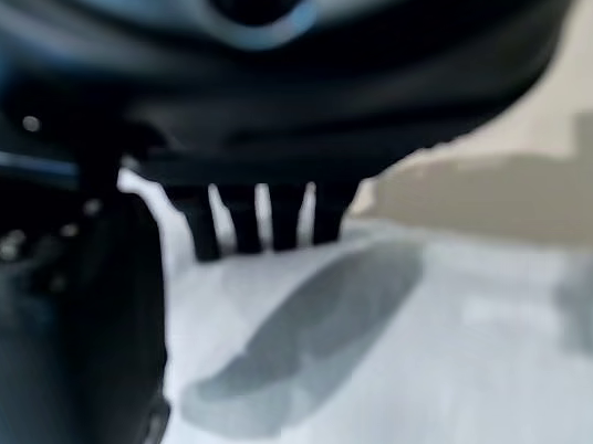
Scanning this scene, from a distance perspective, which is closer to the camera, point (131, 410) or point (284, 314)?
point (131, 410)

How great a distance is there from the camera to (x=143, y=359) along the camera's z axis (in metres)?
0.071

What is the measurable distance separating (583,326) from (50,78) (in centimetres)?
12.5

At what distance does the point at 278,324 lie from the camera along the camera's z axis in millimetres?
104

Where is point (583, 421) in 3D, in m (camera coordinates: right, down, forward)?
(0.069, 0.048, 0.079)

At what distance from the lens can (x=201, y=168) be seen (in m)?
0.074

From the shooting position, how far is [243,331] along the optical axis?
0.365ft

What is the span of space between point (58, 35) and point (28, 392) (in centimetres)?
5.5

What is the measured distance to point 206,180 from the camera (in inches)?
3.21

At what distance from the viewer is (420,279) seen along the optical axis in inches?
3.83

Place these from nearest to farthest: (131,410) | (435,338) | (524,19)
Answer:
1. (524,19)
2. (131,410)
3. (435,338)

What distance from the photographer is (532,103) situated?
17.9 centimetres

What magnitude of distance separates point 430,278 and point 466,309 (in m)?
0.012

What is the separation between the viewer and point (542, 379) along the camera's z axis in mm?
85

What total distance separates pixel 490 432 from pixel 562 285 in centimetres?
4.4

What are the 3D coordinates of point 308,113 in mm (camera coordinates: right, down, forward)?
(2, -18, 57)

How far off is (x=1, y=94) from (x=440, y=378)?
110mm

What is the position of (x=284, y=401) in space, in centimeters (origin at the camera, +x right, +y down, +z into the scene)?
(-0.4, 5.5, 9.9)

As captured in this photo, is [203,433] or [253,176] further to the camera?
[203,433]

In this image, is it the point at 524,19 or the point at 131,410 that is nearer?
the point at 524,19

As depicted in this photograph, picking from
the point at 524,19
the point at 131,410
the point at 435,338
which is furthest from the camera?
the point at 435,338

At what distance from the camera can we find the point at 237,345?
0.111 meters

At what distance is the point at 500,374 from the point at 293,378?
5.6 cm
